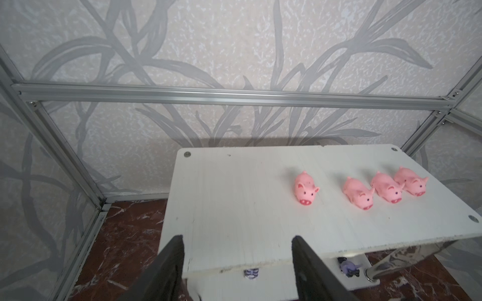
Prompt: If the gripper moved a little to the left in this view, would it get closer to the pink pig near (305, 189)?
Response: No

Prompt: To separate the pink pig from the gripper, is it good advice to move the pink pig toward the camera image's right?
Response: Yes

